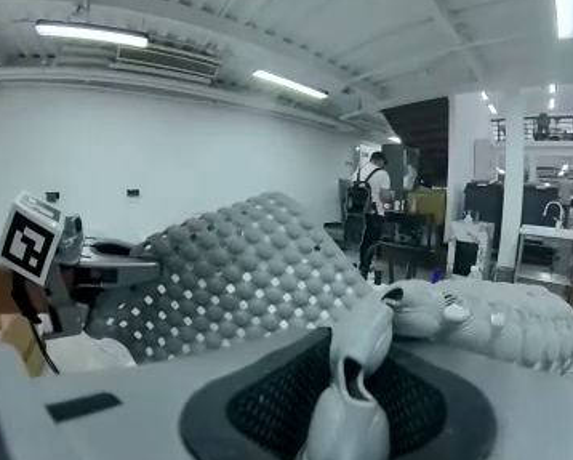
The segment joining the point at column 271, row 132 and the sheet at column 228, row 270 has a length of 14.2 feet.
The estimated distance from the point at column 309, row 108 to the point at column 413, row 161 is 7.0 feet.
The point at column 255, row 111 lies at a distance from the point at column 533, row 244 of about 15.2 feet.
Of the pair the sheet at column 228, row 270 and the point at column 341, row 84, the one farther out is the point at column 341, row 84.
